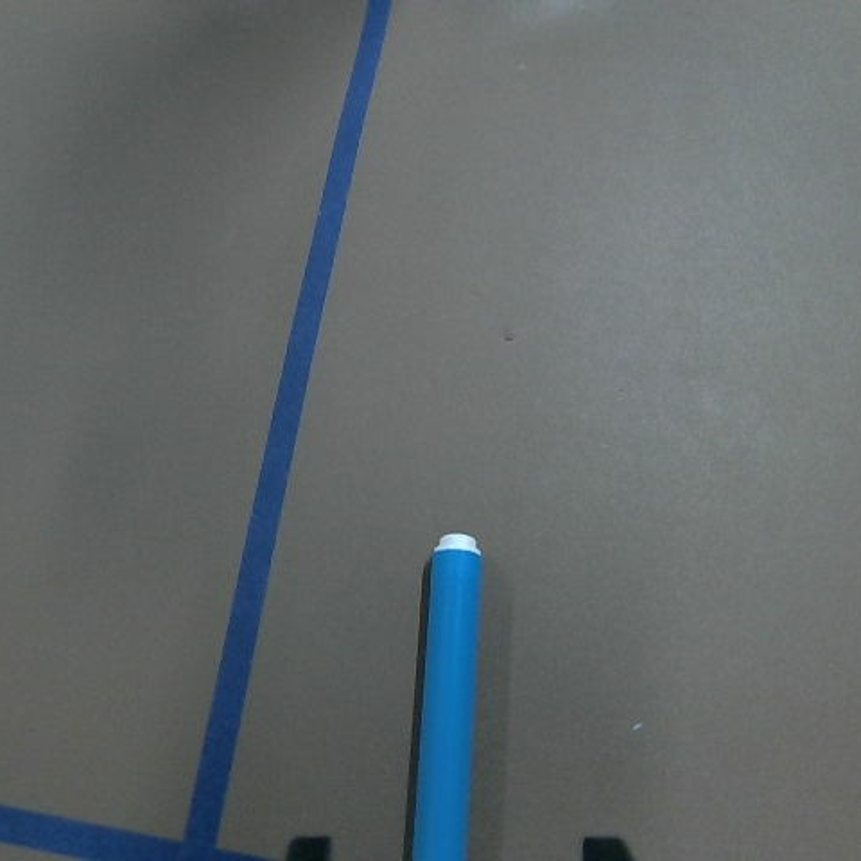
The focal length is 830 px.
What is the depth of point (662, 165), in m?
0.32
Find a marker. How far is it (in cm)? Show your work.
Pixel: (458, 565)
Edges: (424, 696), (474, 698)
Size in pixels = sqrt((474 - 424)^2 + (698 - 696)^2) = 50 px
Real size: about 1.5 cm
Distance = focal length * real size / size in pixels = 830 * 1.5 / 50 = 24.9 cm
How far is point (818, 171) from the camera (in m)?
0.32
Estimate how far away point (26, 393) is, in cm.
29.8
